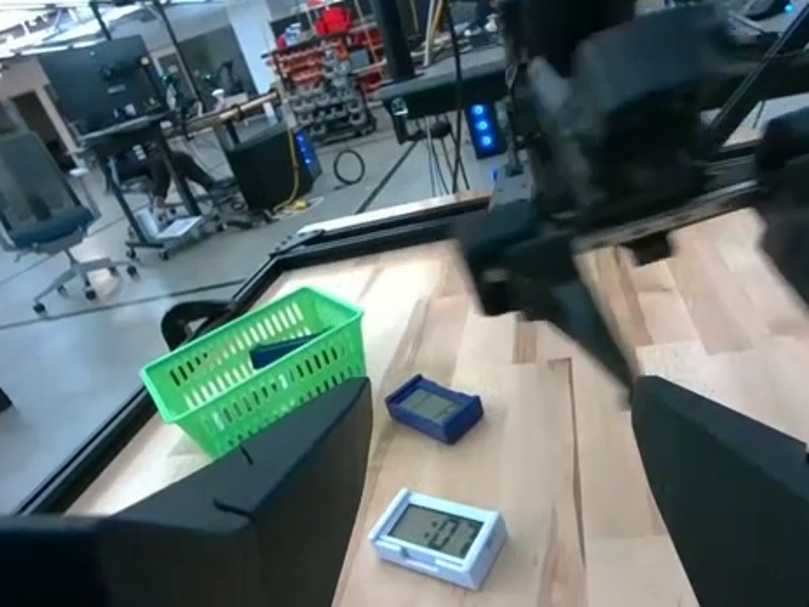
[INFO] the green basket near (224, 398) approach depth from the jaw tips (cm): 23.1
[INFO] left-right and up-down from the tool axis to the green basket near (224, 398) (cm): left by 16.4, down by 13.5
